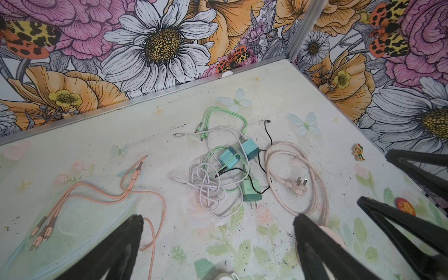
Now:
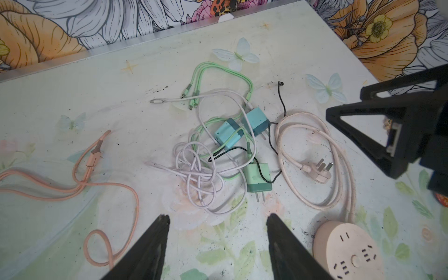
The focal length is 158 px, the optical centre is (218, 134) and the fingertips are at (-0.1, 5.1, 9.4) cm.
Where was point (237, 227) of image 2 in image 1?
[236, 228]
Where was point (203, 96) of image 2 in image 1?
[210, 131]
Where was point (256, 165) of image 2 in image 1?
[249, 180]
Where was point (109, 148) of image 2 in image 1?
[144, 168]
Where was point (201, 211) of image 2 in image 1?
[209, 215]
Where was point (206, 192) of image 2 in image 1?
[213, 200]
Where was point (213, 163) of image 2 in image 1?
[218, 179]
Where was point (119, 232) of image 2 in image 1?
[151, 228]
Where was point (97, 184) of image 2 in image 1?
[138, 192]
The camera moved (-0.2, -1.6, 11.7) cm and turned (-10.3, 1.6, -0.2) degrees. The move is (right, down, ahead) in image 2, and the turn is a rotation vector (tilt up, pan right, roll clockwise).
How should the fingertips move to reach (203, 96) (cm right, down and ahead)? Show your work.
In image 1: (210, 131)
Lens distortion: small
With the camera's turn undone = (210, 131) rotated by (10.3, -1.6, 0.2) degrees = (205, 102)
Disparity in y = 102 - 96 = 6 px, too small to triangulate
Estimated depth ≈ 33.1 cm
Right of the camera ≈ -3.2 cm
Down from the camera ≈ -7.4 cm
Offset = (right, down, depth) - fingertips = (-3.2, -7.4, 33.1) - (-0.1, 5.1, 9.4) = (-3.1, -12.5, 23.7) cm
Between the fingers? no
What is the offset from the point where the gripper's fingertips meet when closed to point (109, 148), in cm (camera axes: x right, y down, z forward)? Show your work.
In image 1: (144, 168)
Lens distortion: small
With the camera's turn undone = (144, 168) rotated by (10.3, -1.6, 0.2) degrees = (140, 139)
Disparity in x = 140 - 109 = 31 px
Pixels from centre = 140 - 218 = -78 px
Depth = (focal length × move right - pixels from centre × move ahead) / disparity = (158 × (-0.2) - (-78) × 11.7) / 31 = (-31.6 - (-912.6)) / 31 = 881 / 31 = 28.4 cm
Right of the camera ≈ -19.7 cm
Down from the camera ≈ 2.4 cm
Offset = (right, down, depth) - fingertips = (-19.7, 2.4, 28.4) - (-0.1, 5.1, 9.4) = (-19.6, -2.7, 19.0) cm
Between the fingers? no
